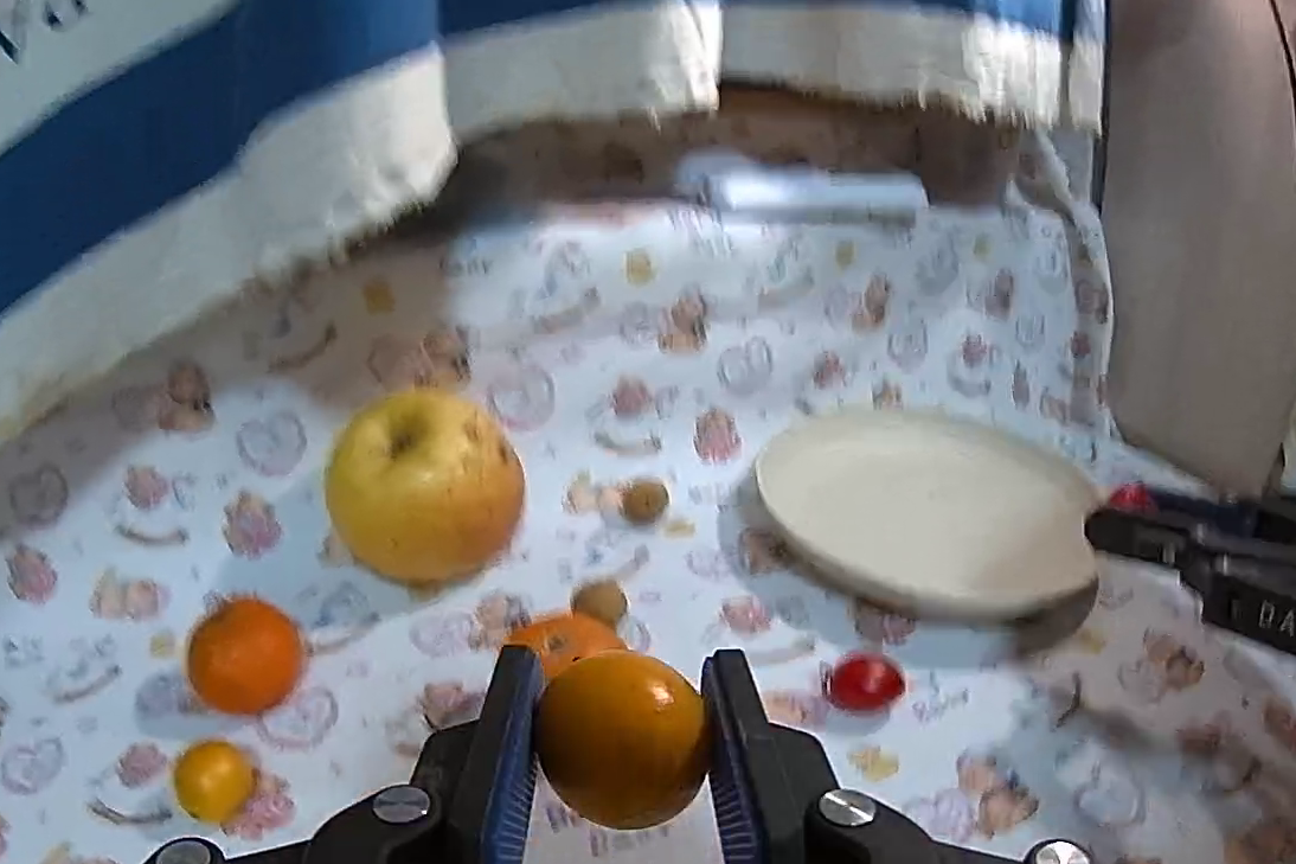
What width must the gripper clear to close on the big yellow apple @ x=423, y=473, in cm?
~8.5cm
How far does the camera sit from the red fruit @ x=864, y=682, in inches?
~9.8in
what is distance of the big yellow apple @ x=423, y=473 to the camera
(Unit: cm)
~29.2cm
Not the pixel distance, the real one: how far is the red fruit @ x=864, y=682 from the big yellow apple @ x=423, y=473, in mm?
~191mm
